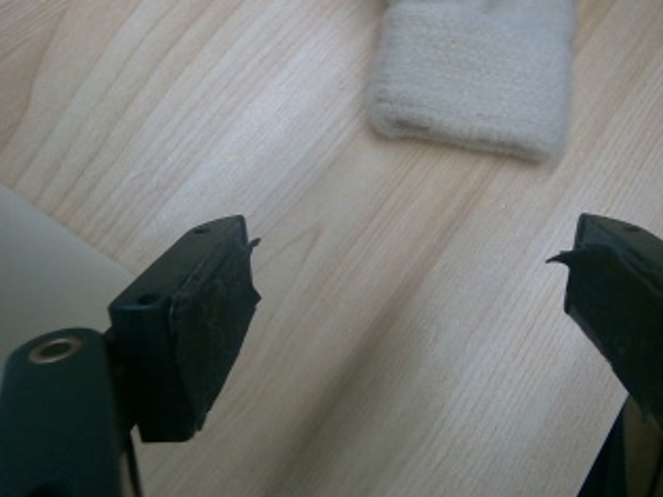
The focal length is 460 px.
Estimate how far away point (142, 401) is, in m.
0.07
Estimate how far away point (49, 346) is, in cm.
6.9
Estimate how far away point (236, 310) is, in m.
0.09
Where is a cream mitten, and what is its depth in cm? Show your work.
Position in the image: (468, 87)
Endpoints: (374, 71), (569, 81)
Span in pixels = sqrt((569 - 374)**2 + (81 - 71)**2) = 195 px
Actual span ~ 7.8 cm
Distance = focal length * actual span / span in pixels = 460 * 7.8 / 195 = 18.4 cm
